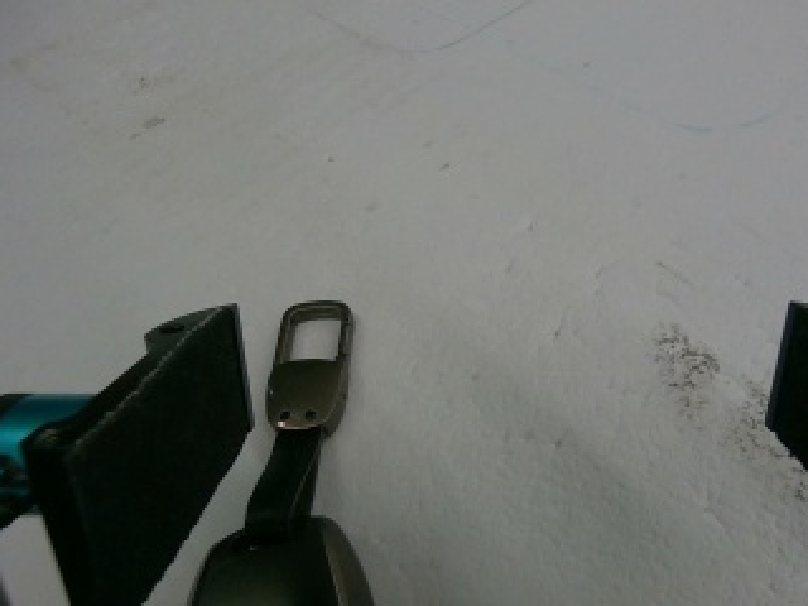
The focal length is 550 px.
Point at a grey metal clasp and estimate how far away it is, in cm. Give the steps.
Location: (309, 382)
Endpoints: (272, 361), (348, 369)
Size in pixels = sqrt((348 - 272)^2 + (369 - 361)^2) = 76 px
Actual size ≈ 2.2 cm
Depth = focal length * actual size / size in pixels = 550 * 2.2 / 76 = 15.9 cm
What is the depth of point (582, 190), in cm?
19.5
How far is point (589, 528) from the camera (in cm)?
13.1
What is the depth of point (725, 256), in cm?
17.5
